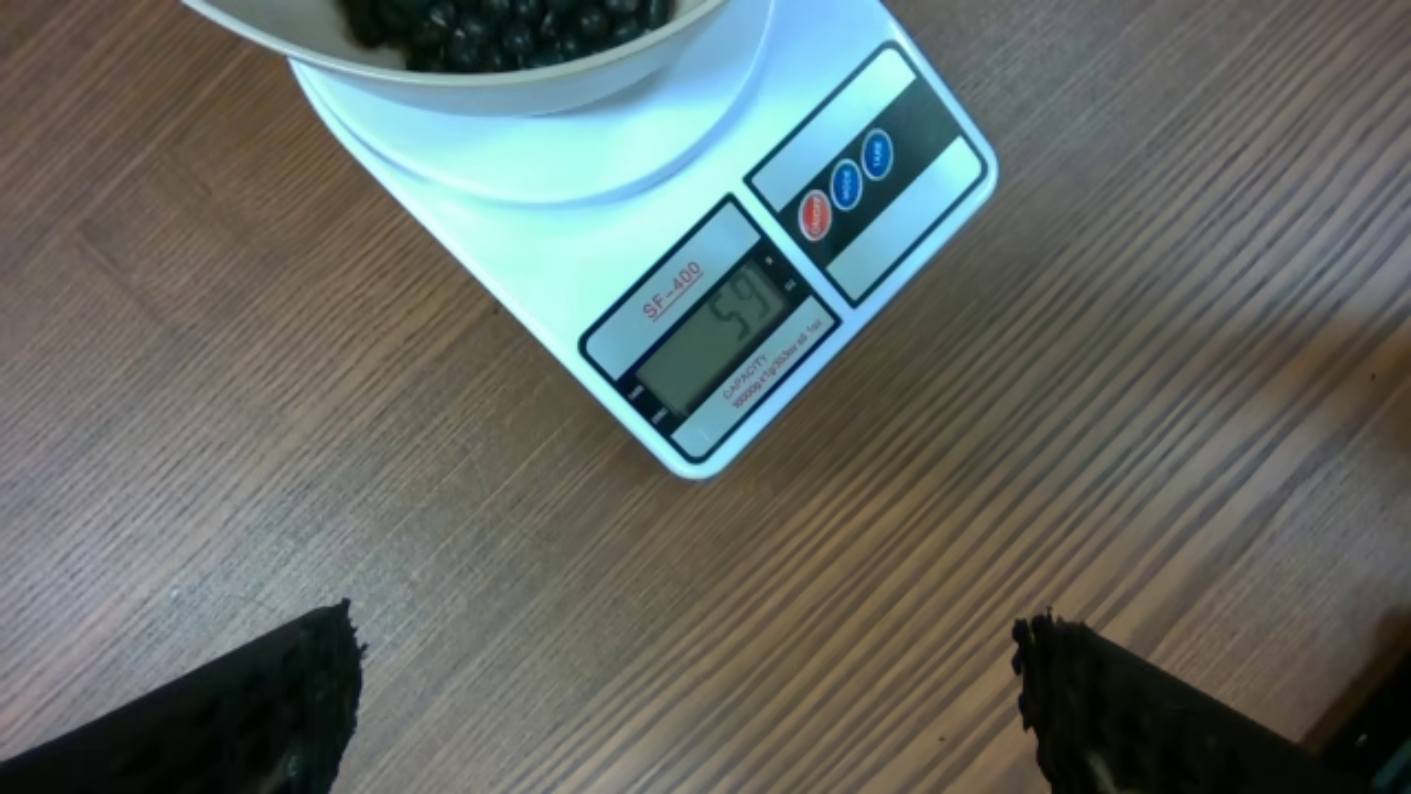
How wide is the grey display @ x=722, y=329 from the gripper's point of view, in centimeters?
2.0 centimeters.

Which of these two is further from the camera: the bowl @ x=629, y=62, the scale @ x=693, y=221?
The scale.

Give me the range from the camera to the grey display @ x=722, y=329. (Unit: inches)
8.9 inches.

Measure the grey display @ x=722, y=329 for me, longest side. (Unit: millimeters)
51 millimeters.

